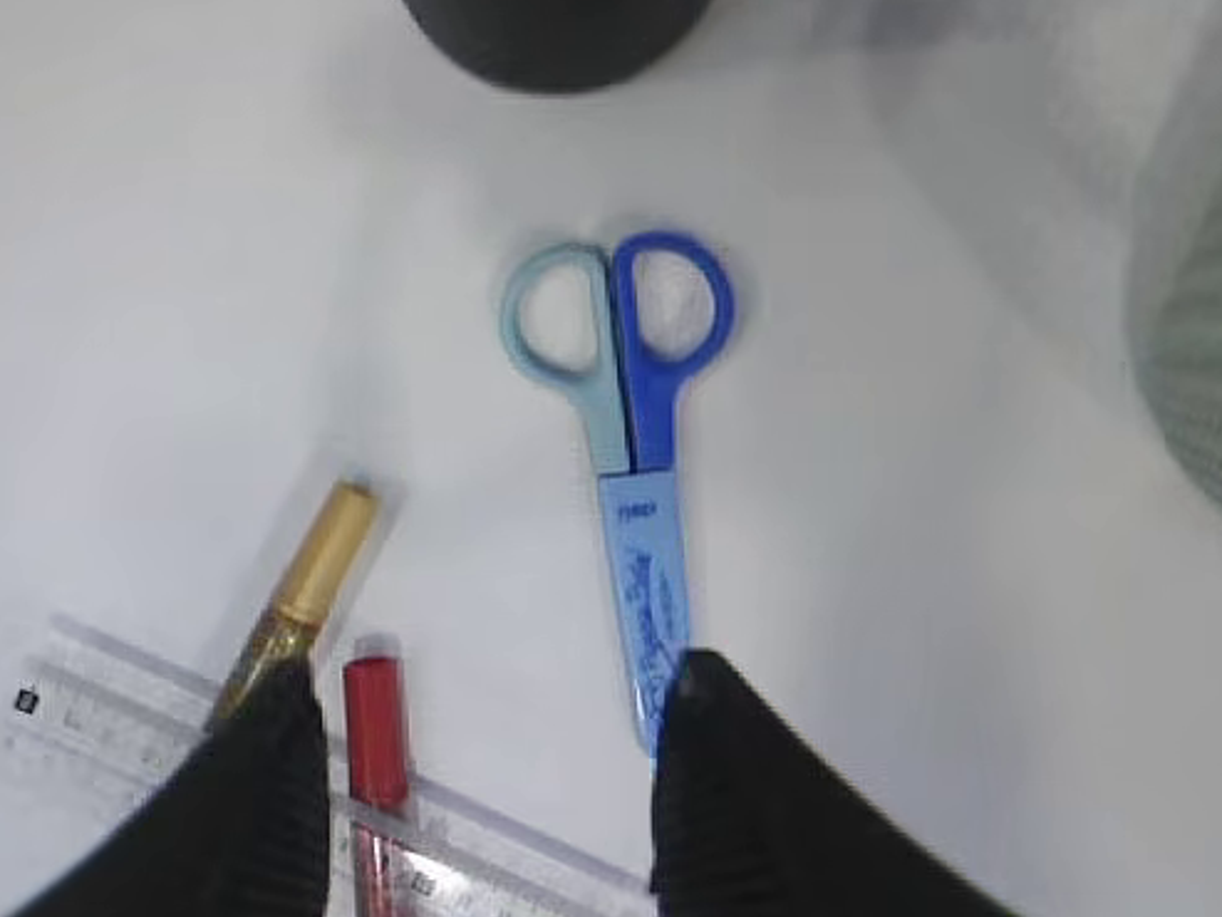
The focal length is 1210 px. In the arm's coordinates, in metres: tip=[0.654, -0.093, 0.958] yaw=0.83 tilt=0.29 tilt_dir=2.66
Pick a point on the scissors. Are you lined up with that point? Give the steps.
Scissors: pixel (625, 395)
Spot straight below the gripper: (523, 440)
Gap right in the image ≈ 0.024 m
Gap up in the image ≈ 0.011 m
Image right, in the arm's axes = (cos(yaw), sin(yaw)) = (cos(0.83), sin(0.83)) = (0.675, 0.738)
Image up, in the arm's axes = (-sin(yaw), cos(yaw)) = (-0.738, 0.675)
Move = gap right * image right + gap up * image up = 0.024 * (0.675, 0.738) + 0.011 * (-0.738, 0.675) = (0.008, 0.025) m
Target = tip + move = (0.654, -0.093) + (0.008, 0.025) = (0.662, -0.068) m
Distance to move = sqrt(0.008^2 + 0.025^2) = 0.026 m
Lined up (within 0.02 m)? 0.026 >= 0.02, so no
